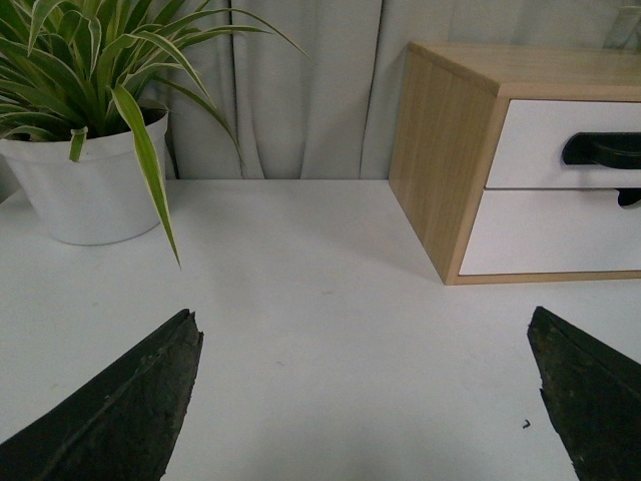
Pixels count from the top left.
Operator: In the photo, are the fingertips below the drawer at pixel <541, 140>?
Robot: Yes.
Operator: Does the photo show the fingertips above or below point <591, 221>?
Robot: In the photo, the fingertips are below point <591, 221>.
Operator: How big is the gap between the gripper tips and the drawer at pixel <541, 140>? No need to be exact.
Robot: The gap is 31 cm.
